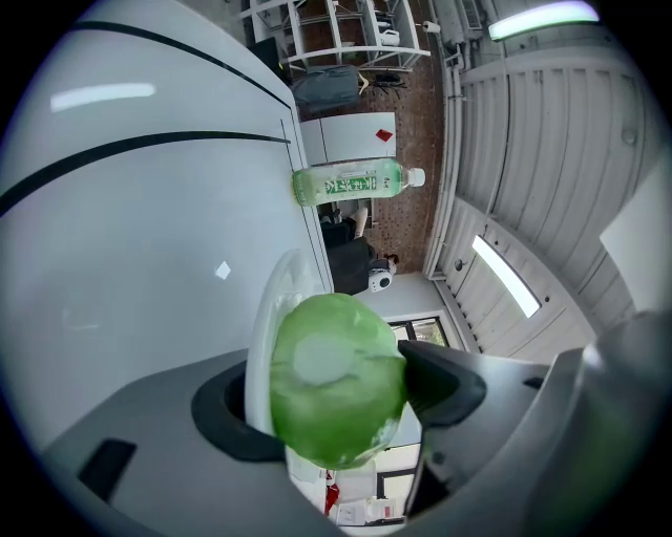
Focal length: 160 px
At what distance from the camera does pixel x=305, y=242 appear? 0.28 metres
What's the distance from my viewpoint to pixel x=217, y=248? 0.09 metres
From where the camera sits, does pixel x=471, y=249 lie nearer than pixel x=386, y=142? no
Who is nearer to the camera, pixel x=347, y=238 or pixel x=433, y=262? pixel x=347, y=238
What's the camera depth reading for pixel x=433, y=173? 2.17 metres
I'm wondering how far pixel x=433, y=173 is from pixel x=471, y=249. 1.41 metres
